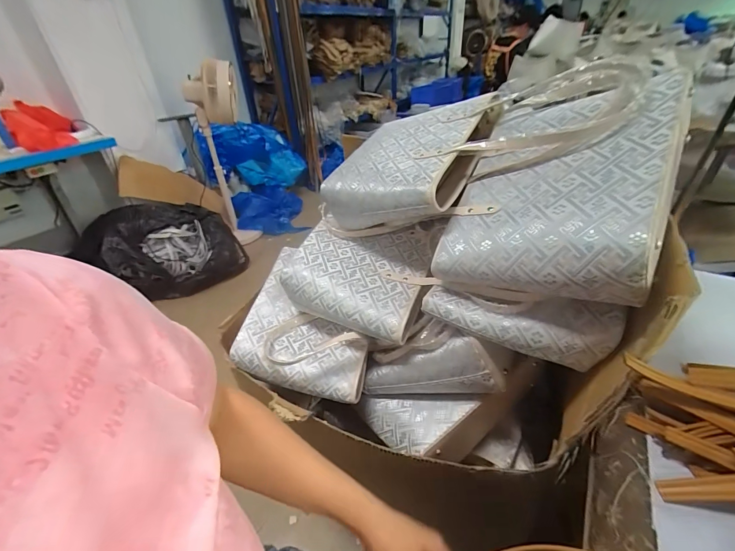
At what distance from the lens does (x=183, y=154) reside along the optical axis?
2.187 m

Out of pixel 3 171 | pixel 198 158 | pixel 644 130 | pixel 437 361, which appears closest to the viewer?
pixel 644 130

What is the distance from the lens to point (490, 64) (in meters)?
2.424

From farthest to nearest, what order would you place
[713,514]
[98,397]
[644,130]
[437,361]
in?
[437,361]
[644,130]
[713,514]
[98,397]

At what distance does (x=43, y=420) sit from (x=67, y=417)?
11mm

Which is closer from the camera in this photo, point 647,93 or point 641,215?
point 641,215

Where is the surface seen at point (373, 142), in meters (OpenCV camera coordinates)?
(0.013, -0.280, 0.710)

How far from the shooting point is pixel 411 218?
59.4 cm

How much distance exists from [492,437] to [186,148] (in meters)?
2.365

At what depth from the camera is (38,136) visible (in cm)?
160.5

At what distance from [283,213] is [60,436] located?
7.535ft

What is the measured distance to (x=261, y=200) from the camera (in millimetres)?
2278

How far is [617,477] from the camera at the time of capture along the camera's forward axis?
33.9 centimetres

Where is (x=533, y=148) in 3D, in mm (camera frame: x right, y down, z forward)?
(246, -189, 500)

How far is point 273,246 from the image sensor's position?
2.159m

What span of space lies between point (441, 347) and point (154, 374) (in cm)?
44.2

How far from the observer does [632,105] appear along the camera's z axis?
0.418 m

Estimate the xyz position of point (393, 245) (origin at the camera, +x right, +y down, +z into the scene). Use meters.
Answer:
(0.054, -0.061, 0.695)

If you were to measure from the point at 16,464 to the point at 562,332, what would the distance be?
20.52 inches

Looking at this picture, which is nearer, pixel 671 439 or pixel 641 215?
pixel 671 439

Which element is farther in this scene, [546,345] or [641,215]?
[546,345]

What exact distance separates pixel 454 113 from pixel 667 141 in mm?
359

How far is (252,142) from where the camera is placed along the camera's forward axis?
2443mm
